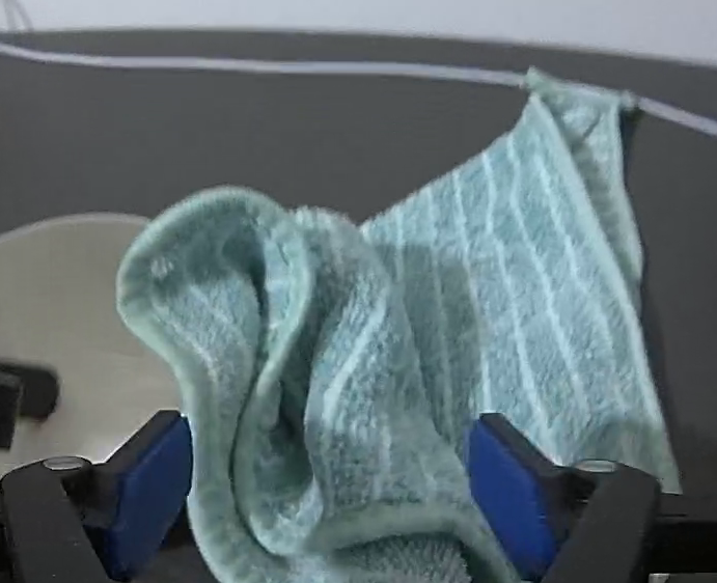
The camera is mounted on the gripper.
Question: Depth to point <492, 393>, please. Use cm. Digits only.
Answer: 21.2

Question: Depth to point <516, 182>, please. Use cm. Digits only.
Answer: 28.7

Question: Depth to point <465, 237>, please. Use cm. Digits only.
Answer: 26.6

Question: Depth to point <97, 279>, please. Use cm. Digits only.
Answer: 22.7

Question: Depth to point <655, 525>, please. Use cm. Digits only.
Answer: 8.4

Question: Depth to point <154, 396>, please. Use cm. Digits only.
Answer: 22.2

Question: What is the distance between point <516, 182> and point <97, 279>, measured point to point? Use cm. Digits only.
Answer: 15.7

